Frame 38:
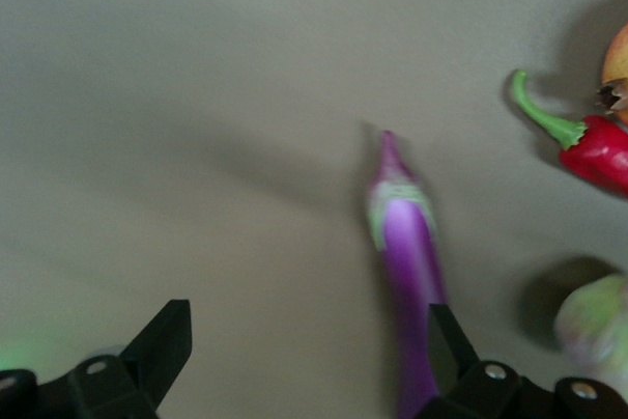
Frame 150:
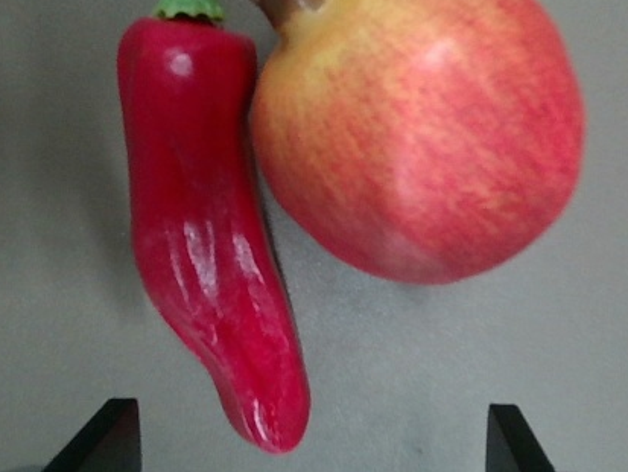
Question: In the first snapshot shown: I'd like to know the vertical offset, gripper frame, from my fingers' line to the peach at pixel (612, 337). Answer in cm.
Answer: Down 3.1 cm

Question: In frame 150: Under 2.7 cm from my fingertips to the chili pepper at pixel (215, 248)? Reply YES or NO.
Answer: NO

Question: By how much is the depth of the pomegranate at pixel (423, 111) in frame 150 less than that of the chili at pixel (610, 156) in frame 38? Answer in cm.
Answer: 10.4 cm

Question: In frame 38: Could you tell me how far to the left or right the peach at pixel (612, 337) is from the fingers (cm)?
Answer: Right 16.1 cm

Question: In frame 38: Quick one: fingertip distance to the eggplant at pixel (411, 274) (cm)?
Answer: 9.6 cm

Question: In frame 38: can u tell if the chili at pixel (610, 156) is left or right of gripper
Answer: Right

